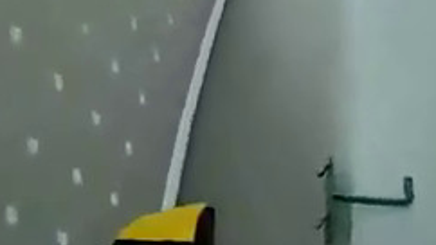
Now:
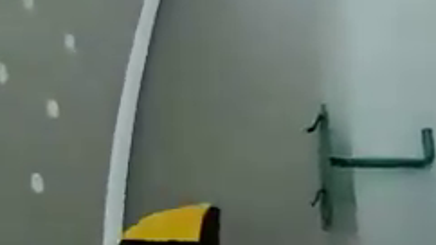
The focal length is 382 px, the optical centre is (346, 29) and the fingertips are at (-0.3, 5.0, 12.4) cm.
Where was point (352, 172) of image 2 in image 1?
[351, 206]
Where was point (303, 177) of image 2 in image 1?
[313, 208]
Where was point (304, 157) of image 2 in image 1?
[312, 192]
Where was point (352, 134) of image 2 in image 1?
[353, 176]
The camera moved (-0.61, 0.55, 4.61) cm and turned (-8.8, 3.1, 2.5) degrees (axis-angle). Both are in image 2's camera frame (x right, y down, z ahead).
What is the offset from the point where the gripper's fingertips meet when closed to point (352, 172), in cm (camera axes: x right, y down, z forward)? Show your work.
Same point in image 1: (351, 206)
Lens distortion: too large to triangulate
Depth by eye ≈ 13.1 cm
Right of the camera ≈ 0.2 cm
Down from the camera ≈ 5.1 cm
Offset = (right, down, depth) - fingertips = (0.2, 5.1, 13.1) - (-0.3, 5.0, 12.4) = (0.5, 0.1, 0.7) cm
Is that point where the fingertips would close? maybe
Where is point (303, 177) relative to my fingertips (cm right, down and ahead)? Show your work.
Same point in image 1: (313, 208)
Lens distortion: too large to triangulate
Depth by eye ≈ 13.1 cm
Right of the camera ≈ -1.6 cm
Down from the camera ≈ 5.4 cm
Offset = (right, down, depth) - fingertips = (-1.6, 5.4, 13.1) - (-0.3, 5.0, 12.4) = (-1.3, 0.4, 0.7) cm
Is that point where the fingertips would close? maybe
